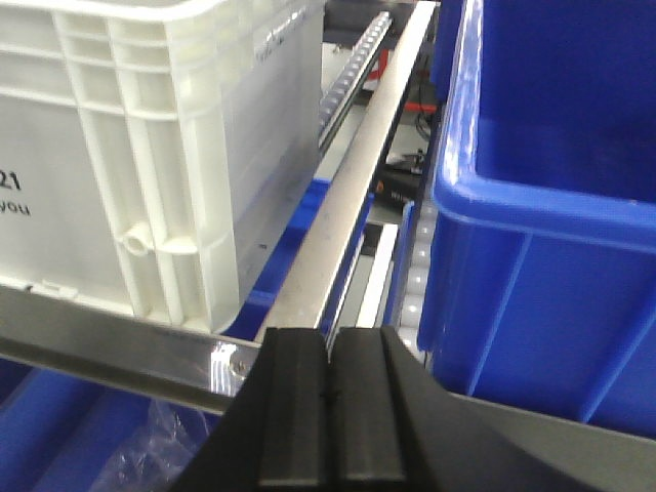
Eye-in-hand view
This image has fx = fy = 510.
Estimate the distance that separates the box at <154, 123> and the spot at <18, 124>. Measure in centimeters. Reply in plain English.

The actual distance between the box at <154, 123> and the spot at <18, 124> is close to 9.1 cm.

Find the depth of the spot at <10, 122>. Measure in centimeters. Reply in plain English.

The camera sees the spot at <10, 122> at a depth of 28.1 cm.

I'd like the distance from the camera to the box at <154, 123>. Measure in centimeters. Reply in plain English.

Relative to the camera, the box at <154, 123> sits at a depth of 24.8 cm.

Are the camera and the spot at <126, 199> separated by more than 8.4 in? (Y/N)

Y

